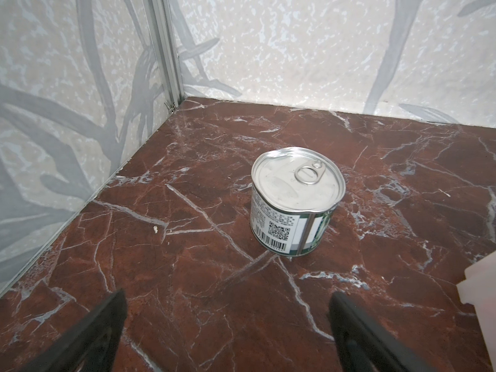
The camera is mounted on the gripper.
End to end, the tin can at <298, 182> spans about 10 cm.
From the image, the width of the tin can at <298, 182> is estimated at 7 cm.
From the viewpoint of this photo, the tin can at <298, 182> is 18 cm away.
